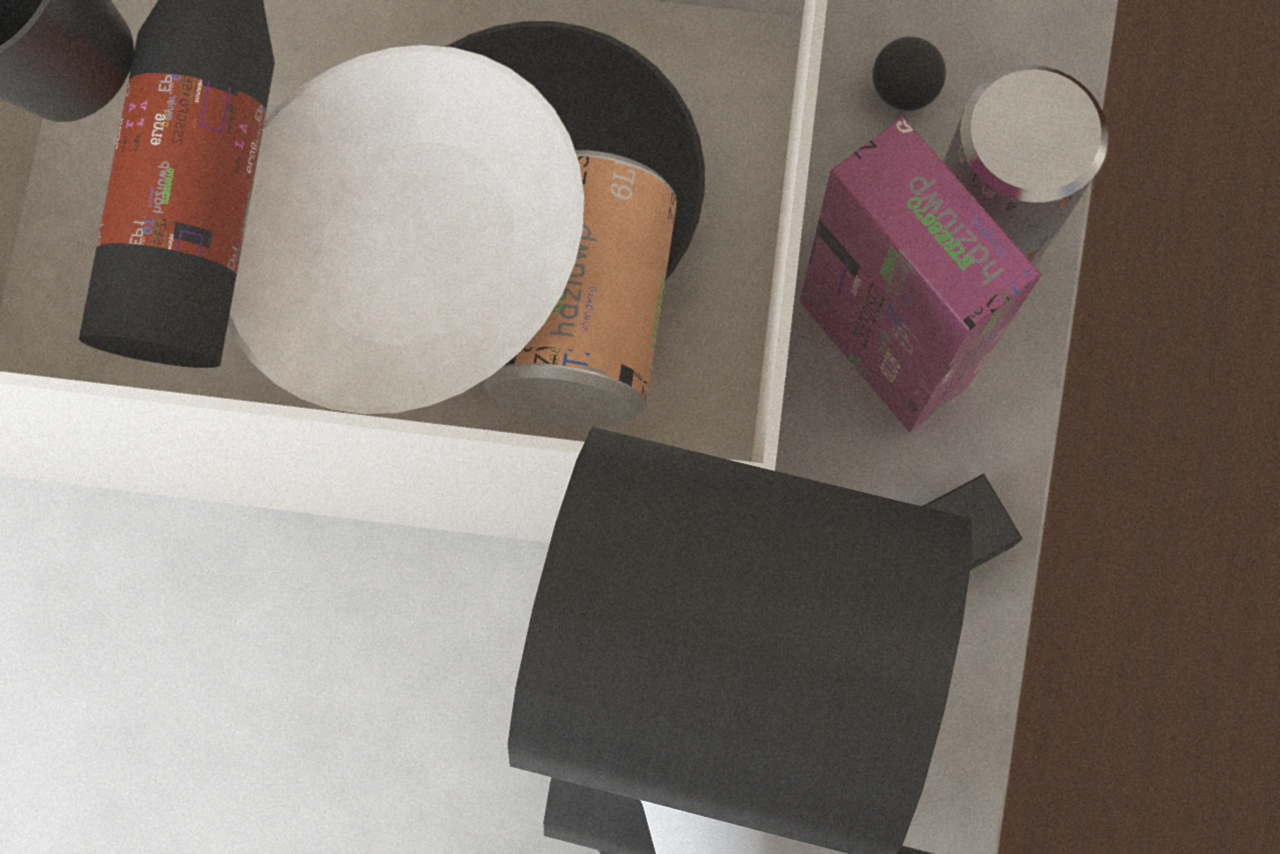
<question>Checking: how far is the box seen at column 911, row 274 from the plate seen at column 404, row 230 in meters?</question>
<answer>~0.234 m</answer>
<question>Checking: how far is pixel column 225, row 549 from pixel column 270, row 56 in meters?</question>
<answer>~0.248 m</answer>
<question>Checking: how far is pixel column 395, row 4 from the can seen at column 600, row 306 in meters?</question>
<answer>~0.266 m</answer>
